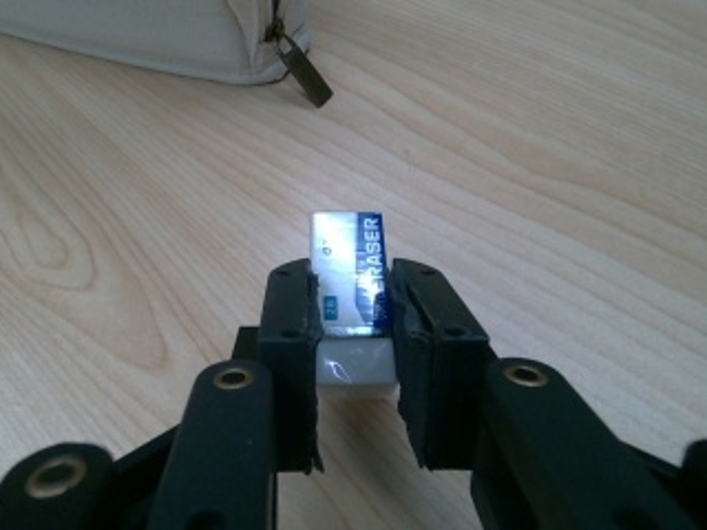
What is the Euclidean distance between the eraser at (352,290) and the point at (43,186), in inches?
5.2
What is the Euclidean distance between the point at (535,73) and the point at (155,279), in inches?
6.2
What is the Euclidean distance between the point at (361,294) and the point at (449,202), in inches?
3.0
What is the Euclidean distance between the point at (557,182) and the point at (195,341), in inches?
4.8
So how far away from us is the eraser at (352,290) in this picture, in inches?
3.5
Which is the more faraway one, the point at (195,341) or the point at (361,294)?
point at (195,341)
